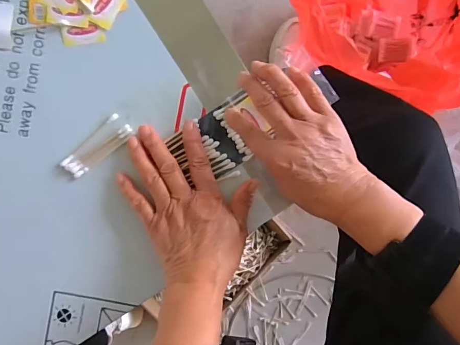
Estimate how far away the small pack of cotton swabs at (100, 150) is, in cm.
36.3
